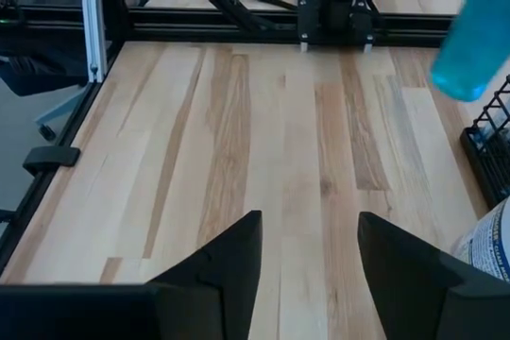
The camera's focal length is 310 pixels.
**How far must the end effector move forward until its tips are level with the small blue bottle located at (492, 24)?
a) 7 cm
b) 15 cm
c) 4 cm**
a) 7 cm

**Sideways adjustment for the small blue bottle?
a) right: 10 cm
b) left: 10 cm**
a) right: 10 cm

**Up or down from the gripper's aim in the wrist cam: how far to the small blue bottle?
a) up: 7 cm
b) down: 7 cm**
a) up: 7 cm

